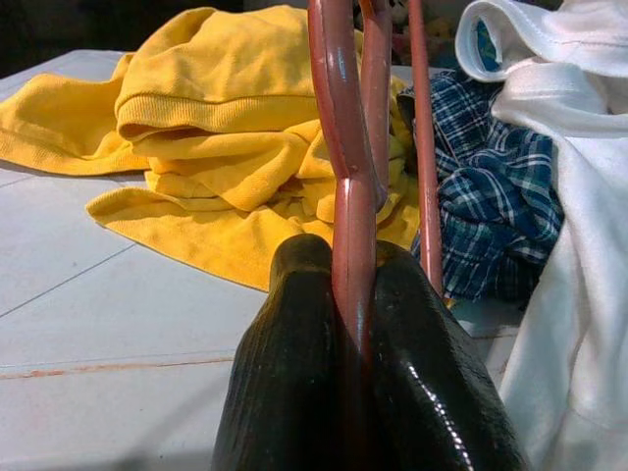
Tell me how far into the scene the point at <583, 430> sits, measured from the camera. 14.5 cm
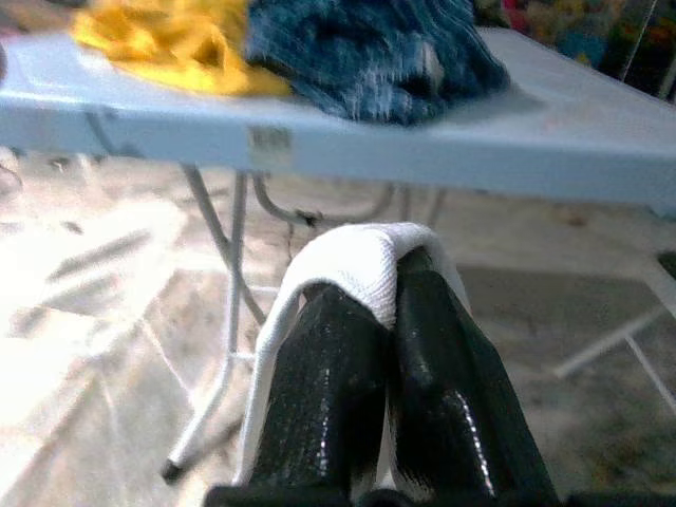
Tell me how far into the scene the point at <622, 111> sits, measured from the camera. 39.2 cm
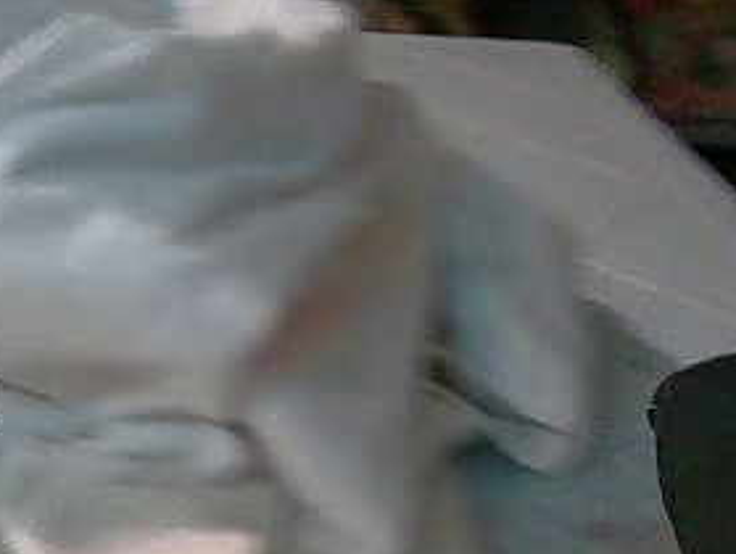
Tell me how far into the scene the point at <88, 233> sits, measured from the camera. 18.7 cm
